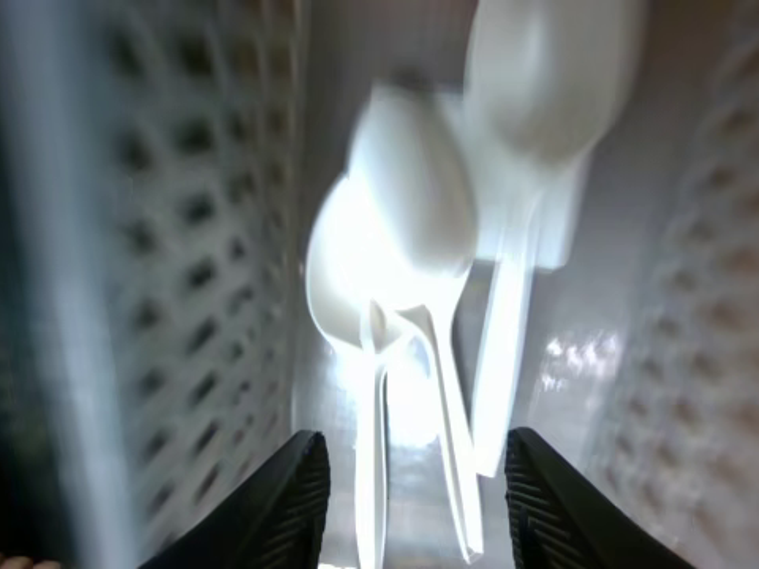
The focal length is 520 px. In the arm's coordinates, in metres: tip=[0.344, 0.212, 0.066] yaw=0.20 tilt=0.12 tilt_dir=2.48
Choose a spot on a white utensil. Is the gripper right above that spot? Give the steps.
White utensil: at (551, 60)
Where the gripper would land: (426, 310)
Error right in the image ≈ 0.033 m
Error up in the image ≈ 0.075 m
Image right, in the arm's axes = (cos(yaw), sin(yaw)) = (cos(0.20), sin(0.20)) = (0.980, 0.199)
Image up, in the arm's axes = (-sin(yaw), cos(yaw)) = (-0.199, 0.980)
Move = error right * image right + error up * image up = 0.033 * (0.980, 0.199) + 0.075 * (-0.199, 0.980) = (0.017, 0.080) m
Goal = tip + move = (0.344, 0.212) + (0.017, 0.080) = (0.361, 0.292) m
Length of the move = sqrt(0.017^2 + 0.080^2) = 0.082 m
Lined up (within 0.02 m)? 0.082 >= 0.02, so no
